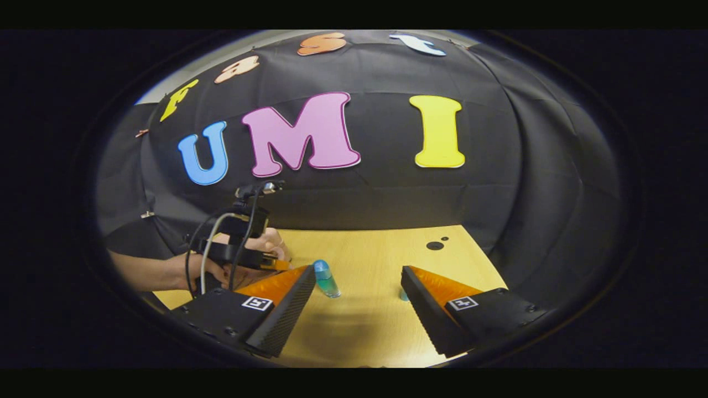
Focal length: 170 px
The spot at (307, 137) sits 0.416 meters from the camera.
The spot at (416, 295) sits 0.099 meters from the camera.
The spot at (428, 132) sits 0.374 meters from the camera.
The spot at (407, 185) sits 0.490 meters from the camera.
